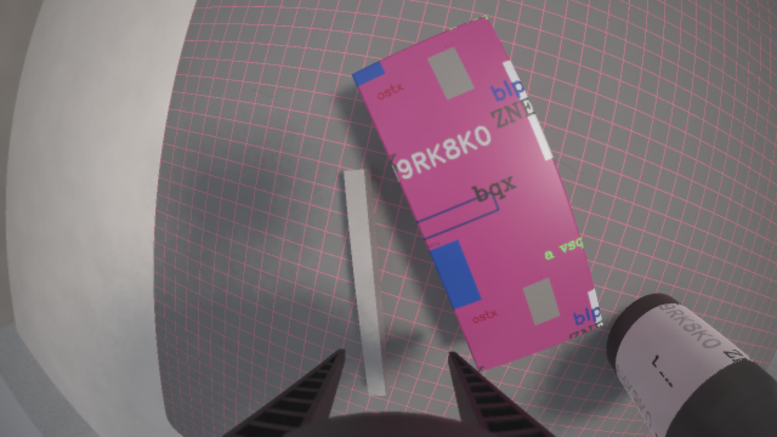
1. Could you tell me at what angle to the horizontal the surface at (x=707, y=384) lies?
89 deg
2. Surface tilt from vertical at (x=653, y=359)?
0 deg
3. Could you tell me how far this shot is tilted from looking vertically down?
15 deg
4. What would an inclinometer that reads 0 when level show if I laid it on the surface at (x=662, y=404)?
90 deg
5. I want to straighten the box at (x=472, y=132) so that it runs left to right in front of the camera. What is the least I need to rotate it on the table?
66 deg
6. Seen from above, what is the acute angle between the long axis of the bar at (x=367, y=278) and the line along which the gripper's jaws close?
85 deg
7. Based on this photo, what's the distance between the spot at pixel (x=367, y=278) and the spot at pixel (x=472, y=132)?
8.2 centimetres
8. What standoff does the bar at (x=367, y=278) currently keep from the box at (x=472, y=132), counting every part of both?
1.6 centimetres
